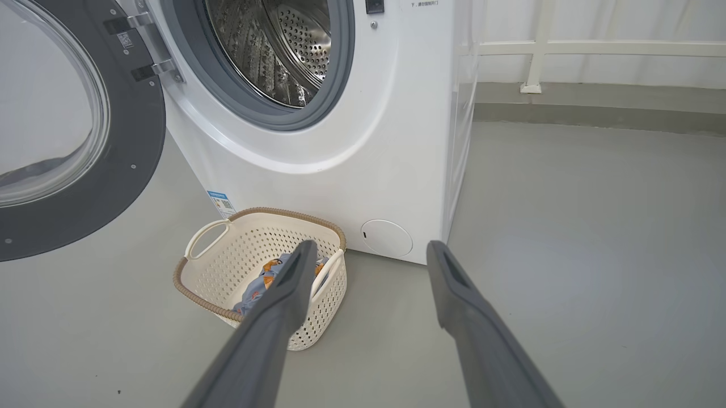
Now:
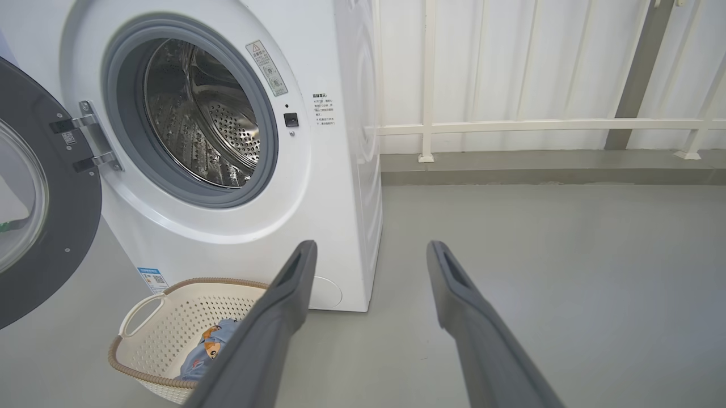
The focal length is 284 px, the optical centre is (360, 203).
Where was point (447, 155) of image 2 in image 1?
[559, 86]
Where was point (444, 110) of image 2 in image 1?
[566, 24]
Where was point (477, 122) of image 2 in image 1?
[612, 41]
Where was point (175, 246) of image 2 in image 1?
[240, 171]
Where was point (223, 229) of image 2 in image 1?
[286, 156]
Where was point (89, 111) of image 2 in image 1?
[145, 8]
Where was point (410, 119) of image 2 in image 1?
[518, 34]
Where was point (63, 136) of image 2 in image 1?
[119, 37]
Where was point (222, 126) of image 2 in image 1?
[292, 37]
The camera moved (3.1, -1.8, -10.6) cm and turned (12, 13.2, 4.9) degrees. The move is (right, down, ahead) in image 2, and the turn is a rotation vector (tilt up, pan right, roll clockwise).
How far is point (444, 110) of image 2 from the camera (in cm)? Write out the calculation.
Same point in image 1: (566, 24)
Lens distortion: too large to triangulate
Estimated depth: about 121.0 cm
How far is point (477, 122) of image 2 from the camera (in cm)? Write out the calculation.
Same point in image 1: (612, 41)
Lens distortion: too large to triangulate
Estimated depth: about 119.3 cm
